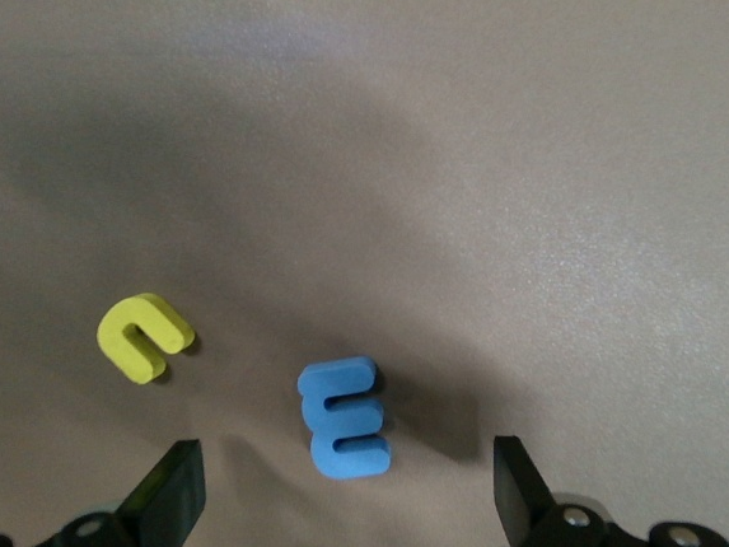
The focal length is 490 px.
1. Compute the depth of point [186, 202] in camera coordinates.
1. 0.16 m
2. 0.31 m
1
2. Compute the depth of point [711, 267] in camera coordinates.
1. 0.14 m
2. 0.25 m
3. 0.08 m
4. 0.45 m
1
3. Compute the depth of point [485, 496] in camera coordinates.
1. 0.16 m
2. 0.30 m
1
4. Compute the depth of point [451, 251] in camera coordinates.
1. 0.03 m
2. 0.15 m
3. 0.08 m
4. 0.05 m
2
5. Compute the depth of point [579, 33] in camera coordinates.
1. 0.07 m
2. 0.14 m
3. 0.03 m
2
